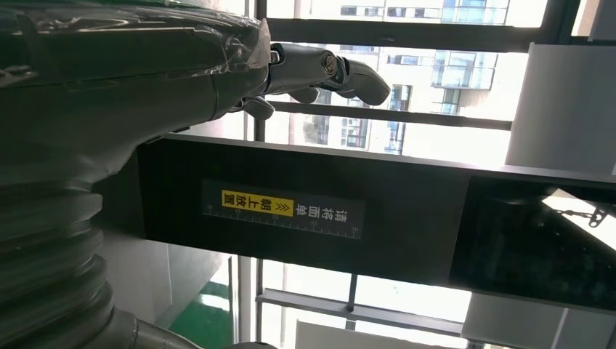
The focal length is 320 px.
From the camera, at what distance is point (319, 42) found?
7.568 ft
